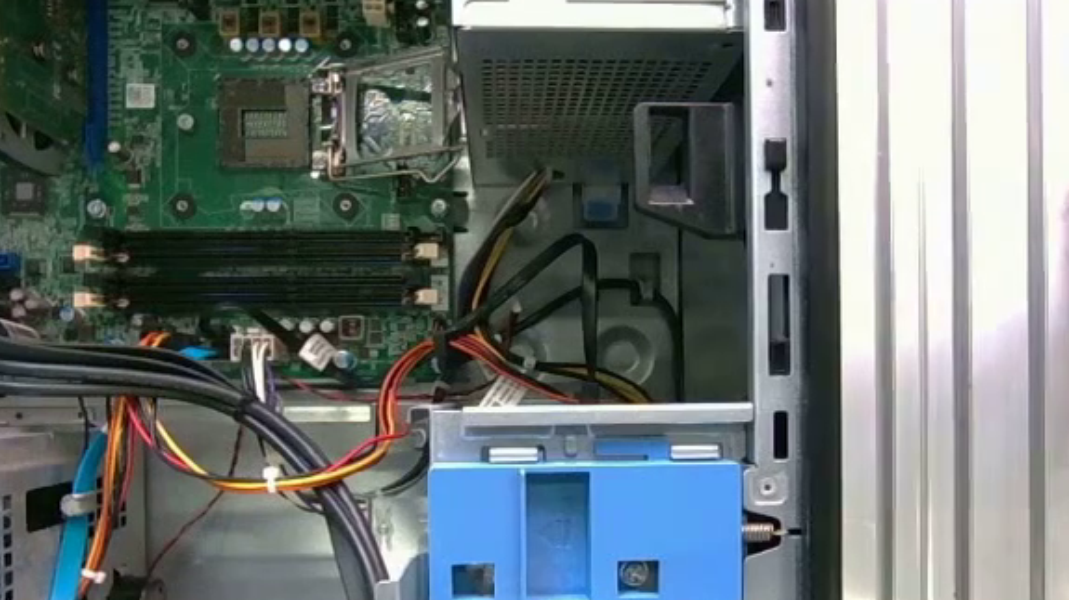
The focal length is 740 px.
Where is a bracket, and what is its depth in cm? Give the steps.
Location: (580, 547)
Edges: (430, 525), (741, 520)
Apparent span = √((741 - 430)² + (525 - 520)²) = 311 px
Physical span ≈ 8.0 cm
Distance = focal length · physical span / apparent span = 740 · 8.0 / 311 = 19.0 cm
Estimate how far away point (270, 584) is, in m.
0.36
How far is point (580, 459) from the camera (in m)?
0.20
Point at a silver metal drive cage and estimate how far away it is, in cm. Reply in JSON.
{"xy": [580, 431], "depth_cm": 19.6}
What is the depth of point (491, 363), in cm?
29.6
